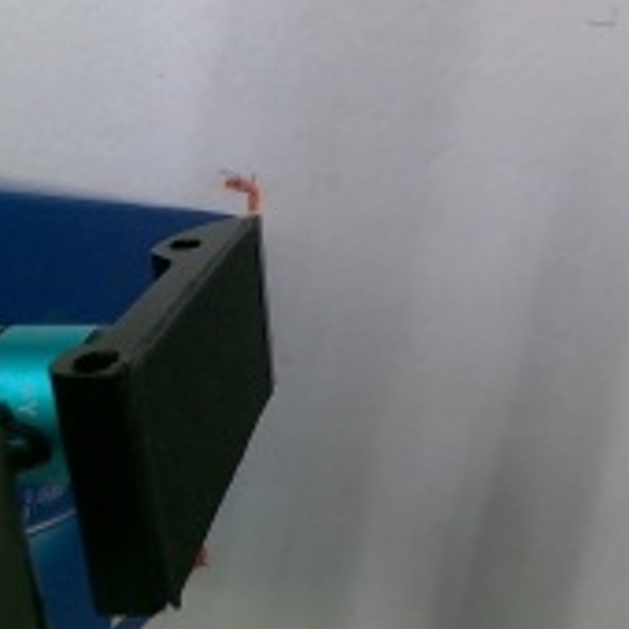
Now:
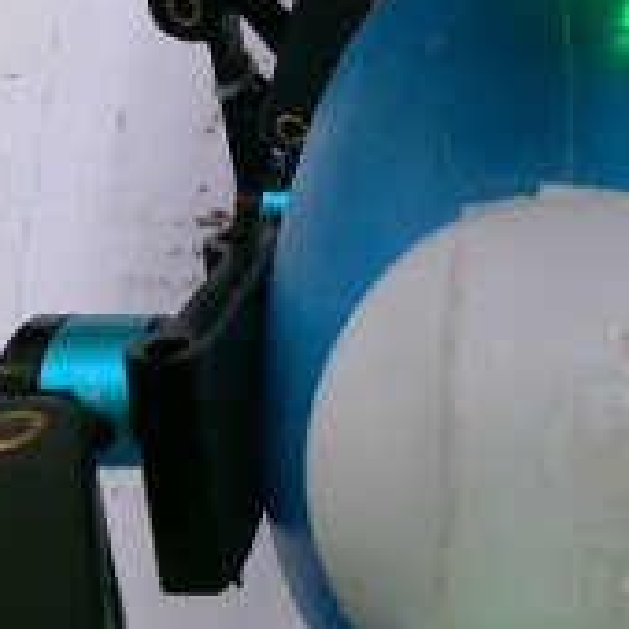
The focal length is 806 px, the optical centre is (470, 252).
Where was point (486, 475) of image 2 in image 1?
out of view
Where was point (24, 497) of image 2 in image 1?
on the gripper
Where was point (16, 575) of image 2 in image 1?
on the gripper
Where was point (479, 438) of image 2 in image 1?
out of view
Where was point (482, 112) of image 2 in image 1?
out of view
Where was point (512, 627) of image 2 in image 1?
out of view
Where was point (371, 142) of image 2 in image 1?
out of view
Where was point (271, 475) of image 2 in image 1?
on the gripper
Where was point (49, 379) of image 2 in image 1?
on the gripper
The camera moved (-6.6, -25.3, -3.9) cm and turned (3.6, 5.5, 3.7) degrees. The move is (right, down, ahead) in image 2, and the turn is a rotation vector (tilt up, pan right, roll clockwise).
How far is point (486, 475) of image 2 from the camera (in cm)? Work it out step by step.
Same point in image 1: out of view, so can't triangulate
Depth ≈ 5.3 cm
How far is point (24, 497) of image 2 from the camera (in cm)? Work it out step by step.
Same point in image 1: it moves with the camera, so can't triangulate
Depth ≈ 6.1 cm
